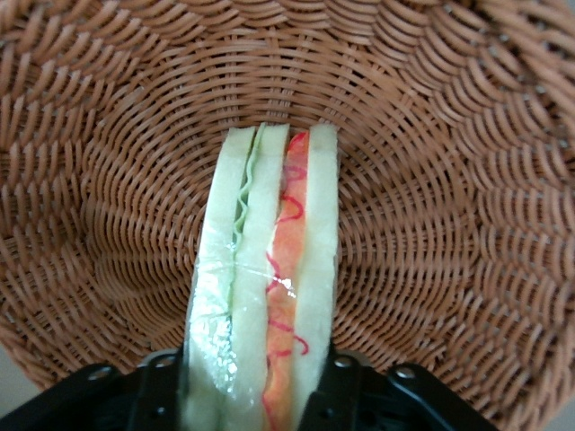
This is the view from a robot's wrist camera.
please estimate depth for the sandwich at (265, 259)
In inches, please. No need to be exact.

5 inches.

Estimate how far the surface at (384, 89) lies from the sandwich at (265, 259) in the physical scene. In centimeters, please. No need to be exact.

10 centimeters.

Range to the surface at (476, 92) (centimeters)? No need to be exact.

13 centimeters.

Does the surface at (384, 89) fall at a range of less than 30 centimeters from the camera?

Yes.

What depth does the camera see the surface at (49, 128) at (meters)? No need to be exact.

0.17 meters.

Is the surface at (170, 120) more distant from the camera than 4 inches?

Yes.

